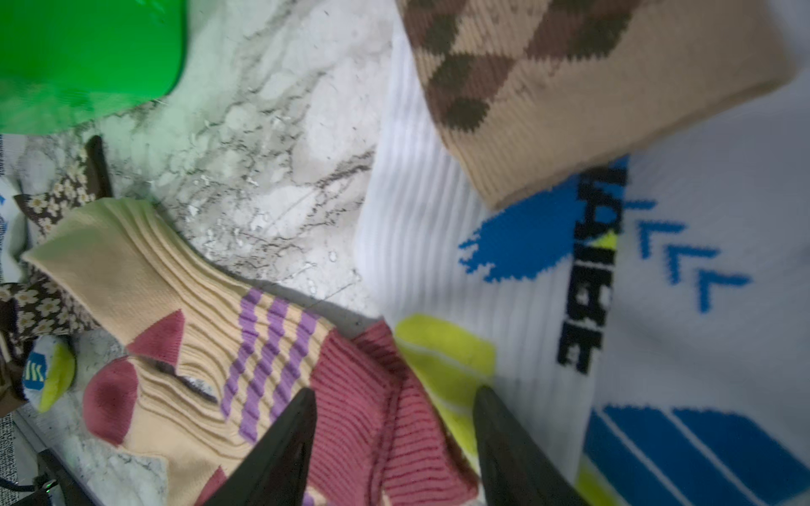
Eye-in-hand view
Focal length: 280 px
How far forward must the end effector still travel before its fingertips draw level with the checked sock at (613, 79)? (in centimetres) Roughly 3 cm.
Figure out the three-component gripper-frame offset to the white sock at (679, 329). (in centimetres) Right by 8 cm, up by 3 cm and back by 0 cm.
Is the checked sock at (613, 79) left or right of the robot hand? Right.
In the gripper frame, how far must I translate up or down so I'm aligned with the checked sock at (613, 79)? (in centimetres) Up by 9 cm.
